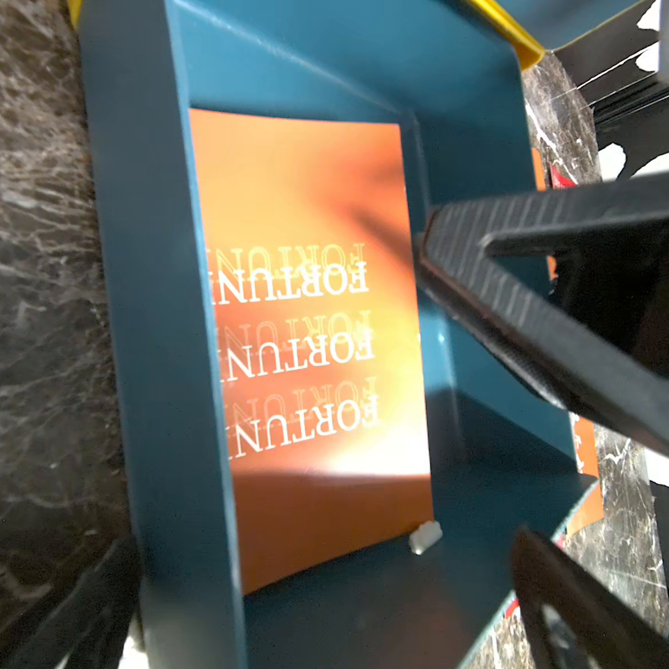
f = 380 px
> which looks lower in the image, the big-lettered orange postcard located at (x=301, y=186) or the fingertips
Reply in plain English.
In the image, the fingertips appear lower than the big-lettered orange postcard located at (x=301, y=186).
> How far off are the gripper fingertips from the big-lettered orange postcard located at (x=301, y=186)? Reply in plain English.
I'd put it at 10.4 cm.
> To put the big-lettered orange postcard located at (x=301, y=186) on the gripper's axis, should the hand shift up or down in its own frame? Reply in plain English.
The gripper should go up.
